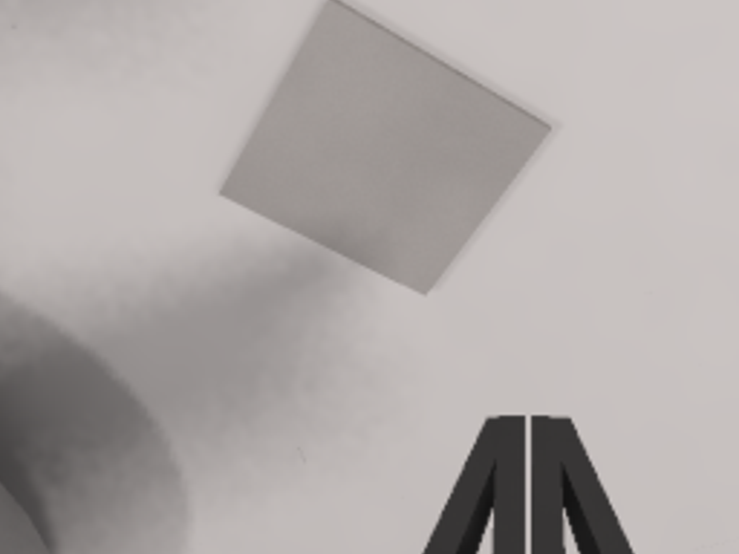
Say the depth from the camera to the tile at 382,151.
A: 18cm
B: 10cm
A
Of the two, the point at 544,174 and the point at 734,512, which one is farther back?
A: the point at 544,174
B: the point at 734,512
B
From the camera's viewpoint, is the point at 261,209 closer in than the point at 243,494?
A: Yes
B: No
A
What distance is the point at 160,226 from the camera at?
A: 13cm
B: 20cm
B
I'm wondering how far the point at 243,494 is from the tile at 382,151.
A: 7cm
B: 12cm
B
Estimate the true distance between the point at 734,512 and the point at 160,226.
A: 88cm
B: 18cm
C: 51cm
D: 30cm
B
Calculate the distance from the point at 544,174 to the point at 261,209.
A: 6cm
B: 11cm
A
